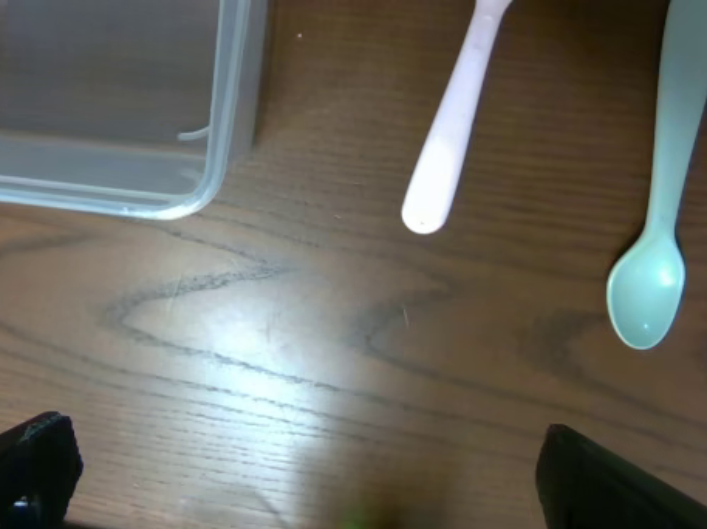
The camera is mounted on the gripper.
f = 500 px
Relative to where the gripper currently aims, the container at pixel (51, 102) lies 126 mm left and 46 mm up.
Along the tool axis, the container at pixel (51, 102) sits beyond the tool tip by 191 mm.
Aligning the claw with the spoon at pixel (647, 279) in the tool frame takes 162 mm right and 27 mm down.
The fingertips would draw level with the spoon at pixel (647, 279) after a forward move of 141 mm.
